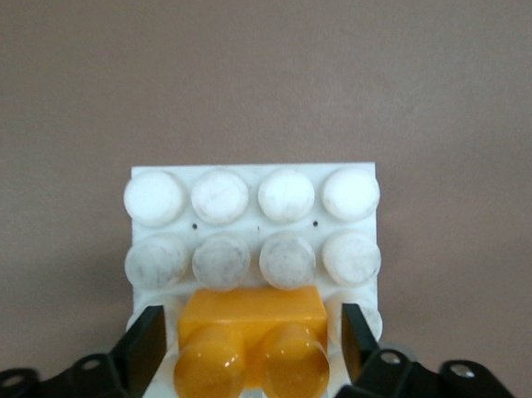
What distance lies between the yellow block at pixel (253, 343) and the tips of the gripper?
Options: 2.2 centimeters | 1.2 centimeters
2.2 centimeters
